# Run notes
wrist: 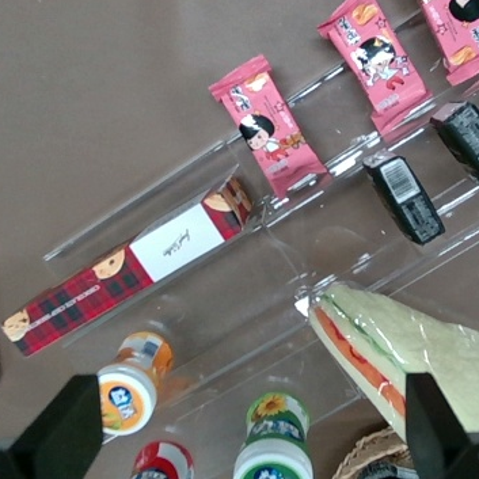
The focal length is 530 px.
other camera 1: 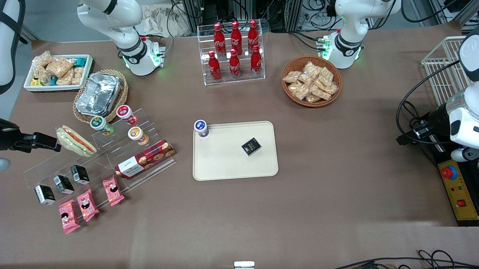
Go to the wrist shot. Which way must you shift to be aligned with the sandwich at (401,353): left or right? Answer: right
